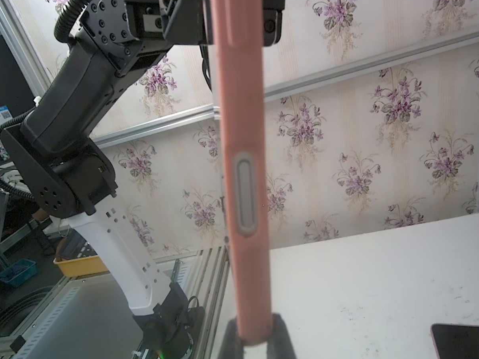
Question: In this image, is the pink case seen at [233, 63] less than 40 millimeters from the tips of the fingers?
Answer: No.

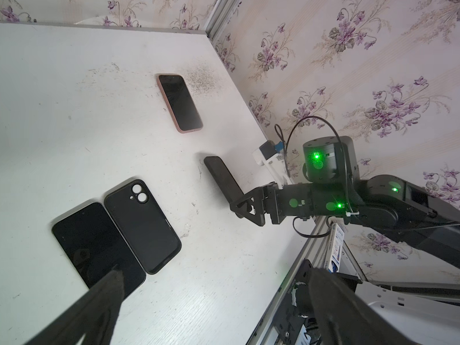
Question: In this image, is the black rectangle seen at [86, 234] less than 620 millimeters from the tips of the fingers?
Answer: Yes.

